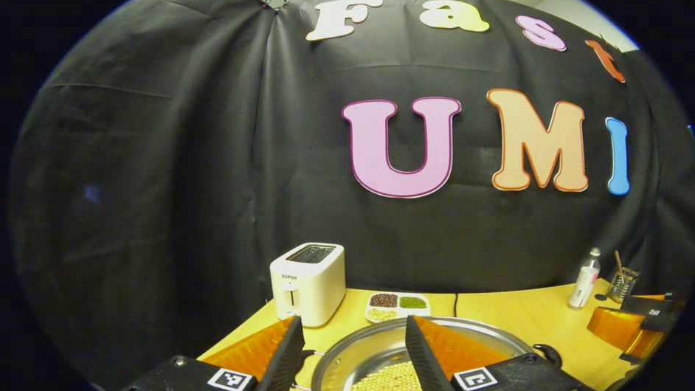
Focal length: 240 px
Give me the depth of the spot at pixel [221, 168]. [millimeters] approximately 625 millimeters
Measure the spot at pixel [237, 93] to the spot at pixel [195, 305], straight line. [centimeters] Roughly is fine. approximately 75 centimeters
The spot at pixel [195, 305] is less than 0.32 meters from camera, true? no
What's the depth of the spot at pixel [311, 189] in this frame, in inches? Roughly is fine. approximately 27 inches
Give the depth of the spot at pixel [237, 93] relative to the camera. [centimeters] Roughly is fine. approximately 65 centimeters
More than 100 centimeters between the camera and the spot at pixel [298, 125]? no
